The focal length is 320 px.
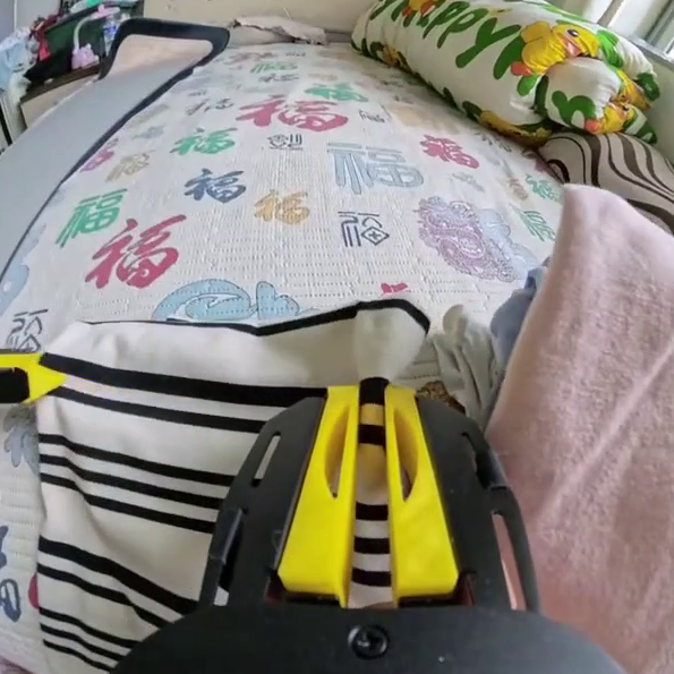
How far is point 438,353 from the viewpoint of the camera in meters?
0.279

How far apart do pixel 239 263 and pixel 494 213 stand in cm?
38.3

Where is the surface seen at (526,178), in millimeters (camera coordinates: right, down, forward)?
(392, -363, 582)

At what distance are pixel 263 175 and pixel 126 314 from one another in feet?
0.844

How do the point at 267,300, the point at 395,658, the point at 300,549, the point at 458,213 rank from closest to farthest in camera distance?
the point at 395,658, the point at 300,549, the point at 267,300, the point at 458,213

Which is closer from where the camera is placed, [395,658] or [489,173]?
[395,658]

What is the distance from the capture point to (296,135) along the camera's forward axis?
0.496 metres

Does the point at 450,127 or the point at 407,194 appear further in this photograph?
the point at 450,127

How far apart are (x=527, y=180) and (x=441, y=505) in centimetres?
74.3

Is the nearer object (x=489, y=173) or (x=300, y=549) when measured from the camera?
(x=300, y=549)

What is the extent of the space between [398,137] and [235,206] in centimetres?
36.8

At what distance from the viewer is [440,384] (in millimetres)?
269

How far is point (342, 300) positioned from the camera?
12.17 inches

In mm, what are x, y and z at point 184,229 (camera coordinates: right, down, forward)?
(-175, -126, 342)

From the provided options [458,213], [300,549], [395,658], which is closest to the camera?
[395,658]

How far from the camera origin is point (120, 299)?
286 mm

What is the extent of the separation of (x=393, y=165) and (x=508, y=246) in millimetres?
218

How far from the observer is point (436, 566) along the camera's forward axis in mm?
52

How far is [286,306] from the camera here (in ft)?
0.976

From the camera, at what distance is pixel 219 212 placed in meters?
0.362

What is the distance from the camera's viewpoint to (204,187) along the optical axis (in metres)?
0.388

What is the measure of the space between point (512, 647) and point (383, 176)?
0.511 m

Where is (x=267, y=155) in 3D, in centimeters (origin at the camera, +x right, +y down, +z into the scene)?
(-10.7, -27.3, 44.5)
